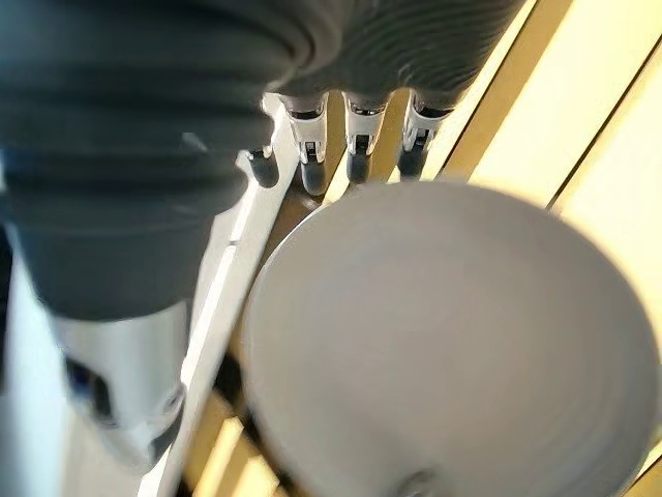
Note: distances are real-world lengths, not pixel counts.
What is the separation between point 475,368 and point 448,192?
3.81 inches

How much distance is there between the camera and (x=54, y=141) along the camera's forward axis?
4.6cm

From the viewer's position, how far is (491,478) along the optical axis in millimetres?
176

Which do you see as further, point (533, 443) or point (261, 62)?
point (533, 443)

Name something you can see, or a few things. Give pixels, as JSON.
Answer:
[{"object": "plate", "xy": [454, 330]}]

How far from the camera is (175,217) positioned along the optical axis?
56mm

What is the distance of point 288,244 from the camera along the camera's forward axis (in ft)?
0.527

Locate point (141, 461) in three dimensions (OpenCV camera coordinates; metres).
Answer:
(-0.045, 0.051, 0.084)

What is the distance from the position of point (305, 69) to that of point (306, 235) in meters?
0.092

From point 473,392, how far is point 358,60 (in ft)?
0.562

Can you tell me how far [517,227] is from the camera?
0.142m

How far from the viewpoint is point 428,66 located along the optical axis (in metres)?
0.080

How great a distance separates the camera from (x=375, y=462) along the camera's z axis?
0.618 feet

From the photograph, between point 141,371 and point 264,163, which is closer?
point 141,371

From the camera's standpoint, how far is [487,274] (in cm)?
16.1

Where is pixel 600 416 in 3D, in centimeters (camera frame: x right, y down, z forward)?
(13.5, 7.2, 15.3)

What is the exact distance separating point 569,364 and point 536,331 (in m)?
0.021

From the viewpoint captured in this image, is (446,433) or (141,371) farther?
(446,433)
